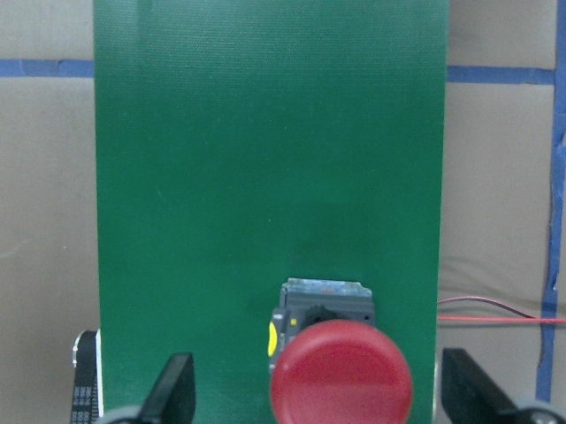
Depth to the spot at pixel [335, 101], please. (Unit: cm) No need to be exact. 17 centimeters
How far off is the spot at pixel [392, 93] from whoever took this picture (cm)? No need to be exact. 17 centimeters
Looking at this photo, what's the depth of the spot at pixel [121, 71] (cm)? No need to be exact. 17 centimeters
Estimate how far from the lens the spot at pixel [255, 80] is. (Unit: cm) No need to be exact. 17 centimeters
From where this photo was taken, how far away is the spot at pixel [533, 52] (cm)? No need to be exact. 25 centimeters
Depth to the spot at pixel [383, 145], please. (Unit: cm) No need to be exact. 17 centimeters
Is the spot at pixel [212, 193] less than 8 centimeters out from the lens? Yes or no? no
